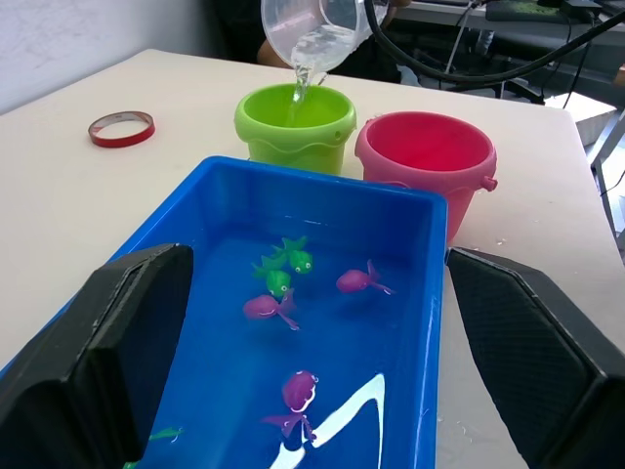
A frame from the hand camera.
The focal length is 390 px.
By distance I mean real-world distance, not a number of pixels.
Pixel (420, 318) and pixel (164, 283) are 16 cm apart.
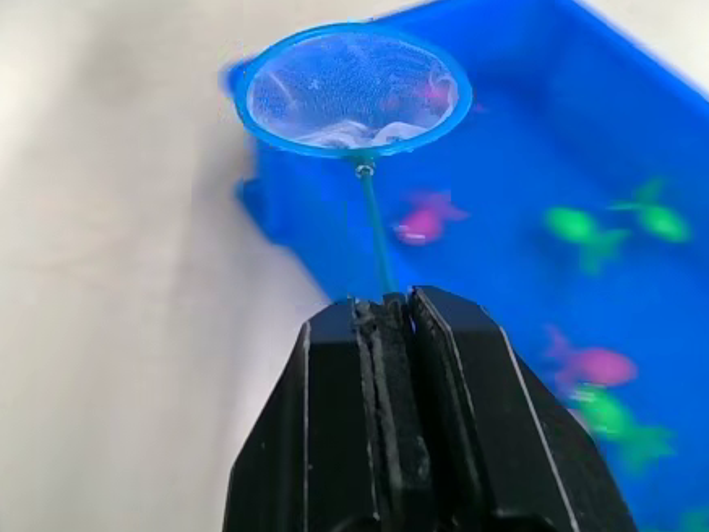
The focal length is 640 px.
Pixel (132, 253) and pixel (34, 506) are 12 cm apart.
